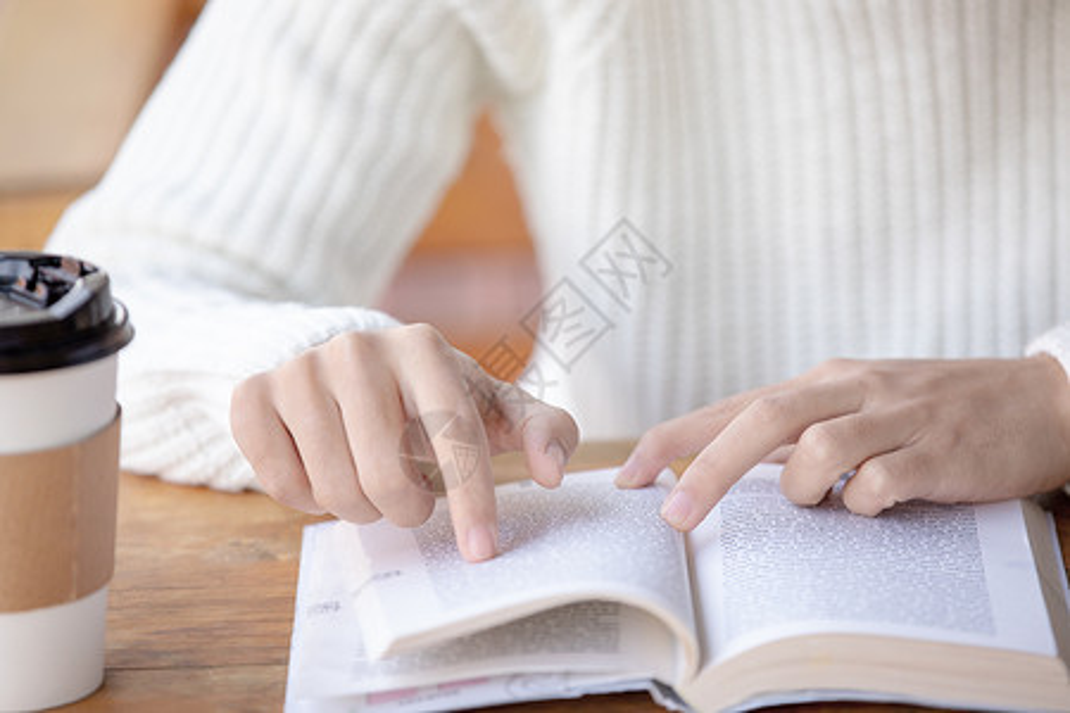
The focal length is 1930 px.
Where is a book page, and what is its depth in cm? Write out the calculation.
Pixel: (448, 661)
Edges: (296, 633), (671, 657)
Size in pixels = sqrt((671 - 296)**2 + (657 - 633)**2) = 376 px
Physical size ~ 13.5 cm
Distance from the camera = focal length * physical size / size in pixels = 1930 * 13.5 / 376 = 69.3 cm
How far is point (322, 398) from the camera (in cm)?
74.7
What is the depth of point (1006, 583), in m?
0.720
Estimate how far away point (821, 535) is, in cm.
74.8
